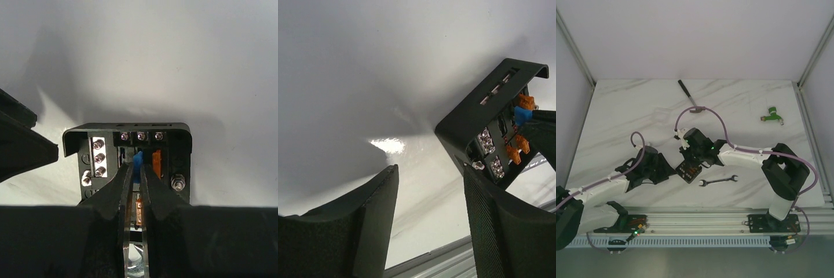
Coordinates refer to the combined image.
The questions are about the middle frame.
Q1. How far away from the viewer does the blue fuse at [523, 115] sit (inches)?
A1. 6.3

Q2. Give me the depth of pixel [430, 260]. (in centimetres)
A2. 24.7

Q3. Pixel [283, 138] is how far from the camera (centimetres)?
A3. 11.4

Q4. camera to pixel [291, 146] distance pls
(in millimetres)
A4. 118

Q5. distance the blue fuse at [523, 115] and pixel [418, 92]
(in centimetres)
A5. 7.8

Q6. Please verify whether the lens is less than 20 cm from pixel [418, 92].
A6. yes

